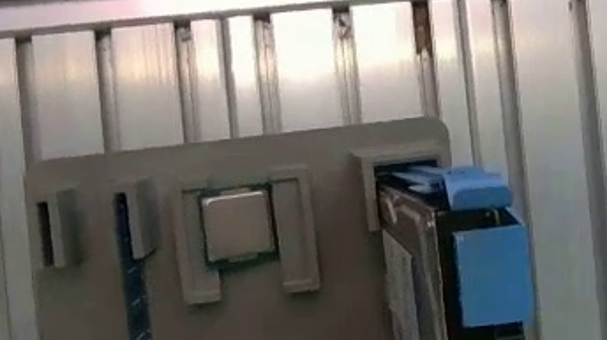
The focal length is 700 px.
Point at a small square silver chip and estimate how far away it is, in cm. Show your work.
Position in the image: (237, 224)
Edge pixels: (233, 191), (241, 261)
Apparent span = √((241 − 233)² + (261 − 191)²) = 70 px
Physical span ≈ 3.3 cm
Depth = focal length × physical span ÷ apparent span = 700 × 3.3 ÷ 70 = 33.0 cm
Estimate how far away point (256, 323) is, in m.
0.338
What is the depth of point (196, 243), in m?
0.331
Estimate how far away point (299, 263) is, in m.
0.333
